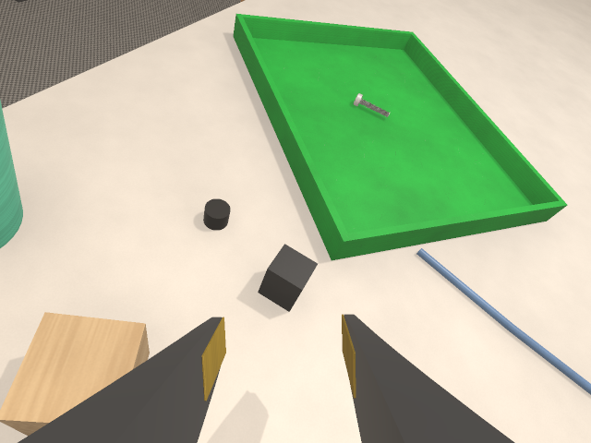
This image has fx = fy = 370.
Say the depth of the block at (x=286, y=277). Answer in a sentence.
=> It's 19.5 cm away.
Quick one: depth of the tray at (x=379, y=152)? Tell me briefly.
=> Approximately 32.2 cm.
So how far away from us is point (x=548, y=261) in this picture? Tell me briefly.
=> About 29.9 cm from the camera.
